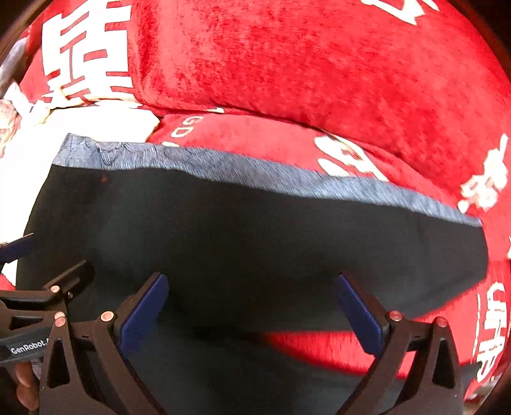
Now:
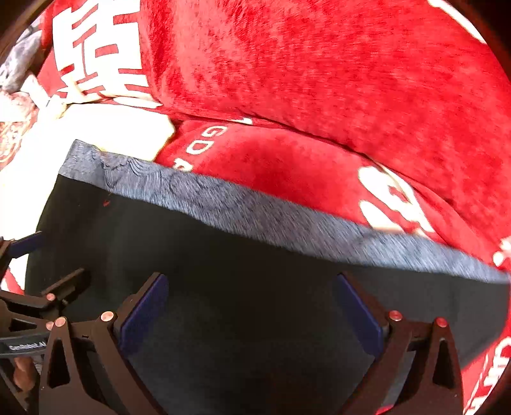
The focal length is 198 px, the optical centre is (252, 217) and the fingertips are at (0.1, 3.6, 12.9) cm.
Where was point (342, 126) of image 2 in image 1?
[296, 104]
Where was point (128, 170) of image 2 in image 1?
[124, 150]
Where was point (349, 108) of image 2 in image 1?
[300, 89]
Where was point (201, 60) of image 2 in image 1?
[183, 61]
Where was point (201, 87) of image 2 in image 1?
[182, 84]
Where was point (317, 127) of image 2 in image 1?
[277, 107]
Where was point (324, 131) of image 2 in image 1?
[283, 110]
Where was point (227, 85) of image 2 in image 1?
[204, 80]
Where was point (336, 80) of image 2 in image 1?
[289, 69]
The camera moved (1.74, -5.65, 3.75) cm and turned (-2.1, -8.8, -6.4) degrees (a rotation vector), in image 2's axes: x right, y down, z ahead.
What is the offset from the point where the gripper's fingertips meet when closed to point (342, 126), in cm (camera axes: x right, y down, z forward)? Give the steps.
In image 1: (296, 104)
Lens distortion: too large to triangulate
Depth ≈ 17.4 cm
Right of the camera ≈ 9.4 cm
Down from the camera ≈ -9.4 cm
From the fingertips = (right, down, depth) - fingertips = (9.4, -9.4, 17.4) - (0.1, 3.6, 12.9) = (9.3, -13.0, 4.5) cm
If I closed now, would that point be between the fingertips? no
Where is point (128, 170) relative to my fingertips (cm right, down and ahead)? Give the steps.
In image 1: (124, 150)
Lens distortion: too large to triangulate
Depth ≈ 17.9 cm
Right of the camera ≈ -13.4 cm
Down from the camera ≈ -5.1 cm
From the fingertips = (right, down, depth) - fingertips = (-13.4, -5.1, 17.9) - (0.1, 3.6, 12.9) = (-13.5, -8.7, 5.0) cm
If I closed now, would that point be between the fingertips? no
